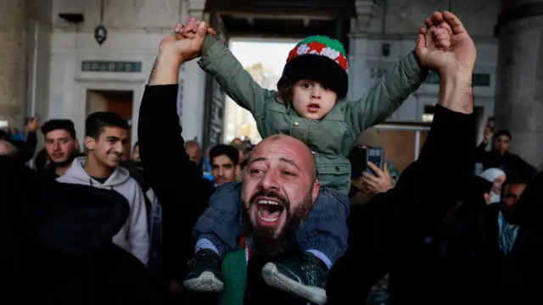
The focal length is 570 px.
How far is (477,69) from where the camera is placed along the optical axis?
11.6 meters

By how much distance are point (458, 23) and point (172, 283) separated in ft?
8.69

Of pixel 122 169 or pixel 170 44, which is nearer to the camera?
pixel 170 44

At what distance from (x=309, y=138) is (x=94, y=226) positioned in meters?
1.06

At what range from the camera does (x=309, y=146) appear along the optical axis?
8.36 ft

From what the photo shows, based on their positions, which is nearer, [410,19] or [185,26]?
[185,26]

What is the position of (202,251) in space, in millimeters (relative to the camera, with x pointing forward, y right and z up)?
(2018, -243, -347)

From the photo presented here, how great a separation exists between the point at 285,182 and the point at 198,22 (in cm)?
76

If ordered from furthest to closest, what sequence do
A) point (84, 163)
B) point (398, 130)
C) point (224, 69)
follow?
point (398, 130) > point (84, 163) > point (224, 69)

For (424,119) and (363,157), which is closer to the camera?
(363,157)

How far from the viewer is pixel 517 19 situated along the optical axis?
33.4 feet

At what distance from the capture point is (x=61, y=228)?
1.71 metres

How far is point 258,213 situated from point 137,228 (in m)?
2.08

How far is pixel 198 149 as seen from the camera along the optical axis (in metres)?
7.28

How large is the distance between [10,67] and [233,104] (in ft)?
60.0

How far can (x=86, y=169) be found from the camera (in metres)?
4.21

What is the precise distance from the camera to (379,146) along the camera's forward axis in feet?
14.6

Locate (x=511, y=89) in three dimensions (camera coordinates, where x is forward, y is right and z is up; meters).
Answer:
(10.30, 4.29, 1.13)

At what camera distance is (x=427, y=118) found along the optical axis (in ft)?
40.7

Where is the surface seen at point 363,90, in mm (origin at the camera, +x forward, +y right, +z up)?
(11883, 1903, 1289)

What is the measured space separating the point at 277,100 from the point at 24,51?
10322 millimetres

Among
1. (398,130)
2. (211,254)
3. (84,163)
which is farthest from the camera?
(398,130)

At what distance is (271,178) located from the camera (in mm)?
2154
